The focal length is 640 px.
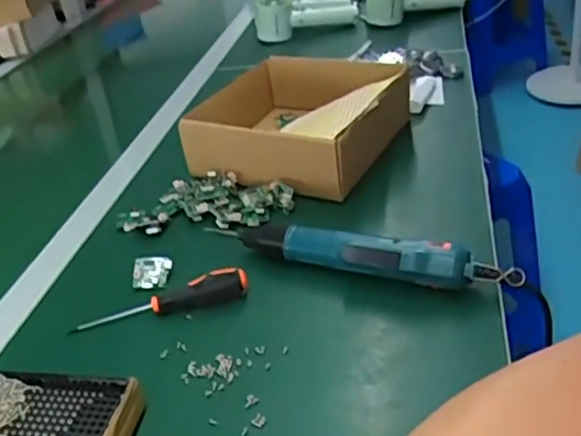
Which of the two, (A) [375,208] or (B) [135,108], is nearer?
(A) [375,208]

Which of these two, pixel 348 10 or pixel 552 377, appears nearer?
pixel 552 377

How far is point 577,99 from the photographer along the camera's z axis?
2.651 meters

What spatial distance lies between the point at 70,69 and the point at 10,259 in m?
0.591

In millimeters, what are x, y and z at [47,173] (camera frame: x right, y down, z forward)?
(-657, -121, 1712)

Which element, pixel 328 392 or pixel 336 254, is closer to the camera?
pixel 328 392

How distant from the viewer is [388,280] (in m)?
0.520

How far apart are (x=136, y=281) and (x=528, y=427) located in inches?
14.36

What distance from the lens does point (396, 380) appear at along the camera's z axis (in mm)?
443

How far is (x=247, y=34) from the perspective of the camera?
1135mm

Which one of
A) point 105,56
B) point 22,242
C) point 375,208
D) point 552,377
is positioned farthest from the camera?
point 22,242

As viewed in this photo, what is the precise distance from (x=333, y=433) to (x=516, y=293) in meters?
0.177

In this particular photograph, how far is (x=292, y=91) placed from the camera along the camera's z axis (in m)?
0.879

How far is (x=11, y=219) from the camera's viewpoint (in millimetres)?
1754

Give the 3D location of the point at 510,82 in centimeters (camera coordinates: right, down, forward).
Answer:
(91.0, -56.4, 264.7)

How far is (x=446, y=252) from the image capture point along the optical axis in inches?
19.43

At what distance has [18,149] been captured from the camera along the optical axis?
162.0 centimetres

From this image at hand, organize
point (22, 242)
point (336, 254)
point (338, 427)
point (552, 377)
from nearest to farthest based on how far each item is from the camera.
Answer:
point (552, 377)
point (338, 427)
point (336, 254)
point (22, 242)

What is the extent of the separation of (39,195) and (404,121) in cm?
129.1

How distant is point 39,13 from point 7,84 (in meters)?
0.243

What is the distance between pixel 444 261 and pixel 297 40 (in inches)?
30.30

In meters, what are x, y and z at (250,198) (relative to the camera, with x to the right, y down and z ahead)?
(-0.041, -0.020, 0.650)

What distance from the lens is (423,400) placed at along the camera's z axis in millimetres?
430
